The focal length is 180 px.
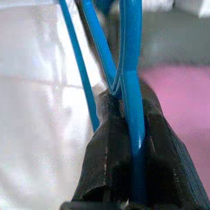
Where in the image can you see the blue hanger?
(131,65)

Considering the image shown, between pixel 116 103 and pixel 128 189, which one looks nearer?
pixel 128 189

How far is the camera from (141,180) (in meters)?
0.061

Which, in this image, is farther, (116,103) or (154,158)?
(116,103)

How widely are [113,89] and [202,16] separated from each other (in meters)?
0.765

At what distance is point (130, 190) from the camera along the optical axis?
0.199ft

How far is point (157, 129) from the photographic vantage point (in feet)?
0.206

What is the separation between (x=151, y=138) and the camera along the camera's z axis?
0.198 ft

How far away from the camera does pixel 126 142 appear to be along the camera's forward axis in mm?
61

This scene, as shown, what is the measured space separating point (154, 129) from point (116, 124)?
0.014 meters

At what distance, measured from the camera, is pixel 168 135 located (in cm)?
6.1

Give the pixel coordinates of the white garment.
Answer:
(23,110)

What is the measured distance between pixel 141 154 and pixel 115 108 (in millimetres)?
23

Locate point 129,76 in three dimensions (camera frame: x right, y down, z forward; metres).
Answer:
(0.010, -0.011, 0.068)

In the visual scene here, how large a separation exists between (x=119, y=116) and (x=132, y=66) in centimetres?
2.1

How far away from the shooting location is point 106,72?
4.13 inches

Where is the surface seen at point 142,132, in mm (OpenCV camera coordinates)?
(13, 10, 63)

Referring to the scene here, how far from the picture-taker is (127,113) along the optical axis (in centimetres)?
6.6
